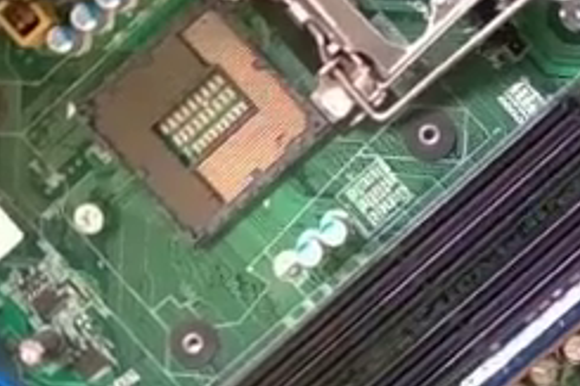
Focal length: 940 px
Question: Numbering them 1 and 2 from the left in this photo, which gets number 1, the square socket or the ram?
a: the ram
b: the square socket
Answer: b: the square socket

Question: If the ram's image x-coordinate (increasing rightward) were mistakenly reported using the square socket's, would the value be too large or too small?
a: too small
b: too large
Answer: a: too small

